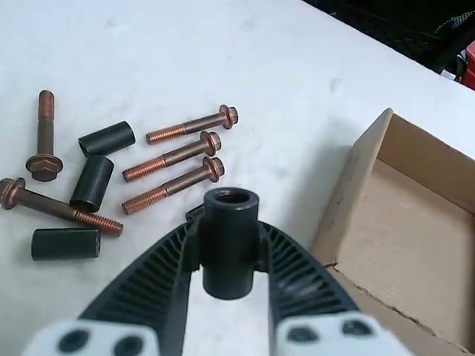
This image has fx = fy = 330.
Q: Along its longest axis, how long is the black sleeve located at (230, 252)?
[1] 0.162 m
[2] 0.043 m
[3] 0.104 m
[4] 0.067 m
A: 2
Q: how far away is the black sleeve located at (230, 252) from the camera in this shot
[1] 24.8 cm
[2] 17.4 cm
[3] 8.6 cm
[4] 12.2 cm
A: 4
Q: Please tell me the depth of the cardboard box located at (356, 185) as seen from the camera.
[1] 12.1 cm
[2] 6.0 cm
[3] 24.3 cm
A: 3
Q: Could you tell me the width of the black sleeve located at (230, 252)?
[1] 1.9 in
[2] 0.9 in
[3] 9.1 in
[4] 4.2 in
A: 2
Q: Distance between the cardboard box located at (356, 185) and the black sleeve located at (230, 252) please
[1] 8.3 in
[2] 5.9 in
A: 2
